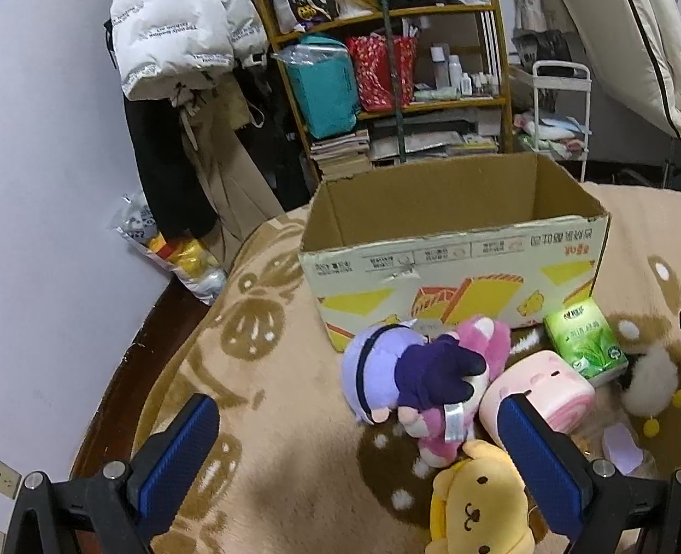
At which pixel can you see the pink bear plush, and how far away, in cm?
(495, 345), 22.7 cm

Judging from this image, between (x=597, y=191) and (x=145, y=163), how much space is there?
1098mm

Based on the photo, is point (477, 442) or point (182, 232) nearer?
point (477, 442)

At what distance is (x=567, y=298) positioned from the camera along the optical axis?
0.820 feet

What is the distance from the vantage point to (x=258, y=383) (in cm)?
32.8

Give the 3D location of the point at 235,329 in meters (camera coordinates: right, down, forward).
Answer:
(-0.130, 0.063, 0.399)

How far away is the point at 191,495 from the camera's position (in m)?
0.240

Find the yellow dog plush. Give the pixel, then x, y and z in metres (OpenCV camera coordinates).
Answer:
(473, 518), at (0.079, 0.144, 0.152)

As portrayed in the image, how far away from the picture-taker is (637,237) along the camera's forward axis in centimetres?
32.5

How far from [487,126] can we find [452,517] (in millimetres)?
1178

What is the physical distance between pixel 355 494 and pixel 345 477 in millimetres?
16

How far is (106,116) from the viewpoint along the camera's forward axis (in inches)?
33.32

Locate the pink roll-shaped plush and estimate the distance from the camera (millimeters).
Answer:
(544, 387), 183 millimeters

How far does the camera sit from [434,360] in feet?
0.616

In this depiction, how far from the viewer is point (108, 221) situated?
910 mm

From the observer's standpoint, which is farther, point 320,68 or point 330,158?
point 330,158

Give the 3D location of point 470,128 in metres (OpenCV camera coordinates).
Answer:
(0.448, -0.529, 1.043)

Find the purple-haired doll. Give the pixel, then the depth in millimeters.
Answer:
(391, 371), 203 millimeters

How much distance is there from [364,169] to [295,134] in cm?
27.1

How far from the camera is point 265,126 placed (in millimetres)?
1090

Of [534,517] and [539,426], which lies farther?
[534,517]
